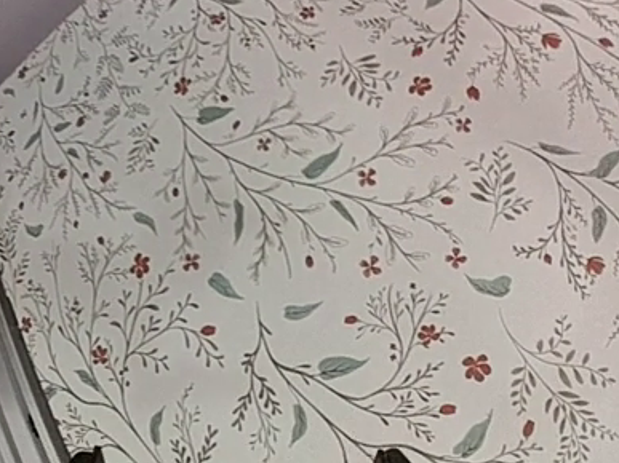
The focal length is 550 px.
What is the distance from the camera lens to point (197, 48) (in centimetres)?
46.7

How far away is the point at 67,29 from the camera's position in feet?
1.818

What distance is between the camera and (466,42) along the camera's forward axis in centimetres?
37.9

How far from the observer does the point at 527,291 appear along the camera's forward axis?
0.310 m

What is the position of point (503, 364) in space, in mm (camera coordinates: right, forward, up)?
(114, 301, -78)

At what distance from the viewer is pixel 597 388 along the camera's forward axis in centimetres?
27.7

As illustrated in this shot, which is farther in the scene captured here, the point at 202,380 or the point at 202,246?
the point at 202,246

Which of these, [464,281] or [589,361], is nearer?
[589,361]

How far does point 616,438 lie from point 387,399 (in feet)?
0.457

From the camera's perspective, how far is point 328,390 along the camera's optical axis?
330 millimetres

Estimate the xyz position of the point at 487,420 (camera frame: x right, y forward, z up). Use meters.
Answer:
(0.104, 0.293, -0.109)

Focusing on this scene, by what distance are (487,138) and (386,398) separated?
179mm

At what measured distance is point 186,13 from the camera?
1.612 feet

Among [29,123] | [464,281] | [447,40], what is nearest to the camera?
[464,281]

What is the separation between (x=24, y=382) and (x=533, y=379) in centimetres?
38.7

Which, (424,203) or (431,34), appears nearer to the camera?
(424,203)

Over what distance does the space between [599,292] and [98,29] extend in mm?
531

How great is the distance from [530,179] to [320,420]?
199mm

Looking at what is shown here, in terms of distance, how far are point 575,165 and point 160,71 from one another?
0.359 meters

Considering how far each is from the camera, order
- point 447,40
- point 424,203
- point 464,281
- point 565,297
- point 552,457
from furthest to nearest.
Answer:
point 447,40 > point 424,203 > point 464,281 > point 565,297 > point 552,457

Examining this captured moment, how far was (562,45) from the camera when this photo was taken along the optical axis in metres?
0.351

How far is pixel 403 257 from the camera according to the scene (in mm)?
343

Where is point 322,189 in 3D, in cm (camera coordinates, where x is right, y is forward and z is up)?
(0.9, 37.8, 2.9)
